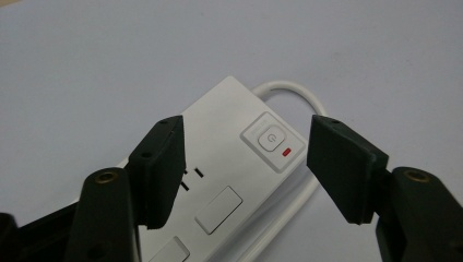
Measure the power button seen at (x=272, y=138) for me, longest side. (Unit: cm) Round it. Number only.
2
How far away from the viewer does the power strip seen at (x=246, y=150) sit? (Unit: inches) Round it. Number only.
6
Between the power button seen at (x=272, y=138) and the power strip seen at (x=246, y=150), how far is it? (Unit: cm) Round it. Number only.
2
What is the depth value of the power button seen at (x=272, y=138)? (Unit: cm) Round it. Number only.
16
